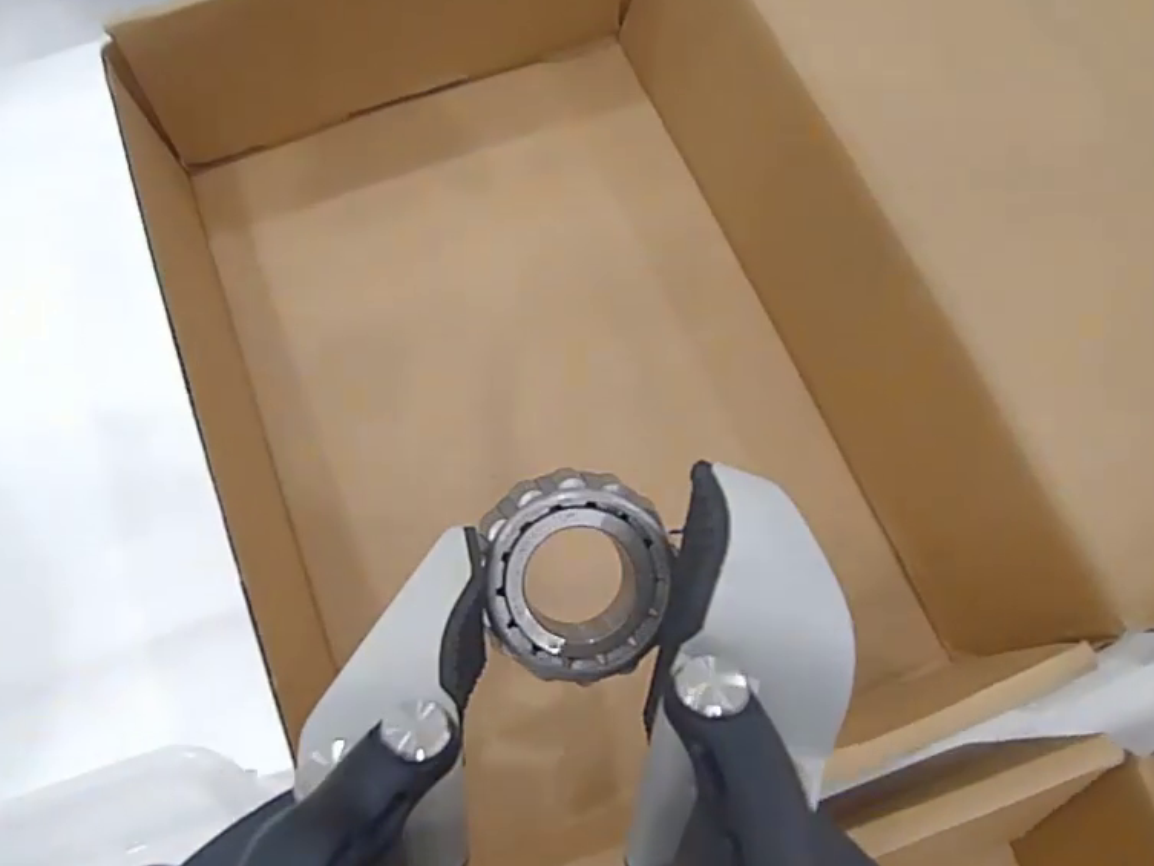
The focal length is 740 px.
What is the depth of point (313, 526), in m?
0.26
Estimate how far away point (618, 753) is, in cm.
23.9
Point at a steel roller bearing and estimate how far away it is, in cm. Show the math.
Location: (567, 500)
Endpoints: (576, 471), (576, 681)
Apparent size = 681 - 471 = 210 px
Real size: about 3.5 cm
Depth = focal length * real size / apparent size = 740 * 3.5 / 210 = 12.3 cm
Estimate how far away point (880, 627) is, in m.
0.25
